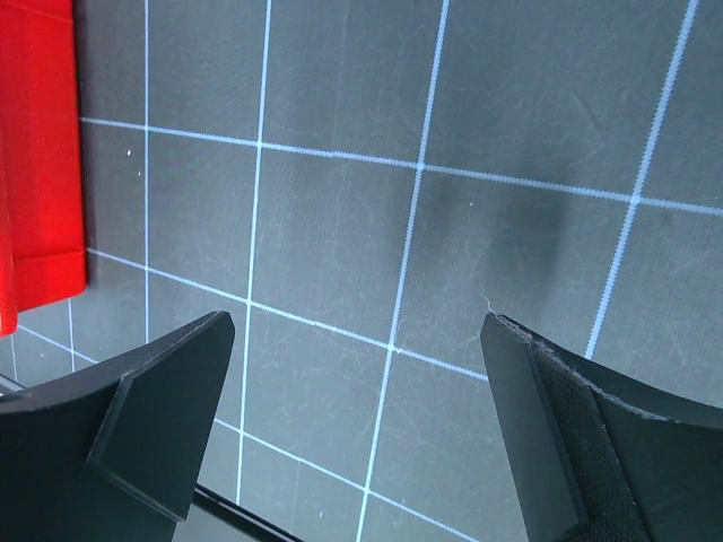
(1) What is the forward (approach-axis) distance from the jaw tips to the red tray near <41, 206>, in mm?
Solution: 169 mm
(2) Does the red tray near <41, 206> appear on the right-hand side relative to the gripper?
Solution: no
